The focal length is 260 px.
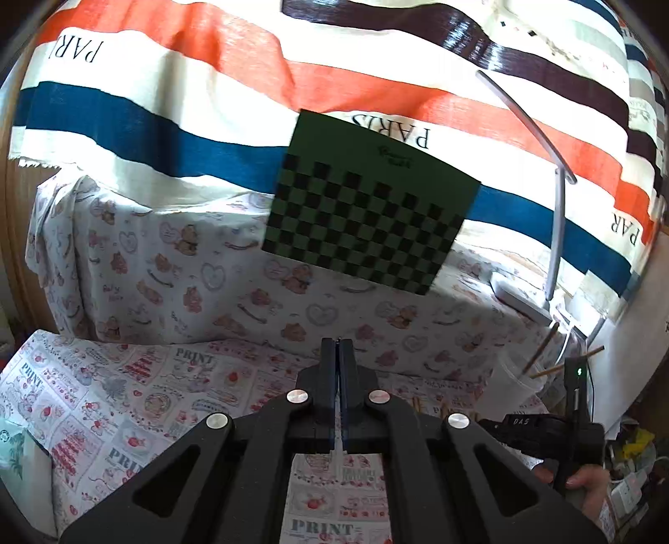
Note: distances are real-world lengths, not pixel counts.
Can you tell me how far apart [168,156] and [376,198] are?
0.231 metres

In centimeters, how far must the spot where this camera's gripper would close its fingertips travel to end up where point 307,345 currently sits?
19.3

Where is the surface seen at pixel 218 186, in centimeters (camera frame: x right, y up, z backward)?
(-13.6, 11.1, -26.8)

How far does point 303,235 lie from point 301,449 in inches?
7.29

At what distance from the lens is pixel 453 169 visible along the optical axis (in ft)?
0.631

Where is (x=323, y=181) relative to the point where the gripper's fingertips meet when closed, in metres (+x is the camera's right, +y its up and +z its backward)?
(-0.008, 0.115, -0.070)

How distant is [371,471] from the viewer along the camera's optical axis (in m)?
0.205

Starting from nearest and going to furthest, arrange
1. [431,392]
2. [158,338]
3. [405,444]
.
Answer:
[405,444] → [158,338] → [431,392]

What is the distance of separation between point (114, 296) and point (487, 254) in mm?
598

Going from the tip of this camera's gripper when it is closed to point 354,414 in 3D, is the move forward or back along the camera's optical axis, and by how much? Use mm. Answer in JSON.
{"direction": "back", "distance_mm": 58}

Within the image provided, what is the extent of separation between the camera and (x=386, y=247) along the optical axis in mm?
232

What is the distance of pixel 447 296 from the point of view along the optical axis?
289 millimetres

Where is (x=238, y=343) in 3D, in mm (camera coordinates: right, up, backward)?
(-120, -81, -304)

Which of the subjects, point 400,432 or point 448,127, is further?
point 448,127

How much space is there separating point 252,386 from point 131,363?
0.165 m

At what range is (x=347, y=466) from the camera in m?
0.206

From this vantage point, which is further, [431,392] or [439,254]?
[431,392]

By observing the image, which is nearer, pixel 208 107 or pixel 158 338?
pixel 208 107

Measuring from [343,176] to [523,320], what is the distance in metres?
0.344

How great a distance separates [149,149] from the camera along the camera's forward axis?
0.650 feet

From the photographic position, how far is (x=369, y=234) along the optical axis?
225 mm

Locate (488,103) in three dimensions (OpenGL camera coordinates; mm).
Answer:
(243, 276, -276)

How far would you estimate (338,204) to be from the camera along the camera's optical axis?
0.692 ft

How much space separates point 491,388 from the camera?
30.0cm

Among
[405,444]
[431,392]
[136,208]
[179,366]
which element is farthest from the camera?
[431,392]

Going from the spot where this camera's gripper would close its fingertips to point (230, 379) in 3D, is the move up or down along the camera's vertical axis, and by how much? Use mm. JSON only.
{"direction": "down", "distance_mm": 77}

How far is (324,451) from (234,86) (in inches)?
11.46
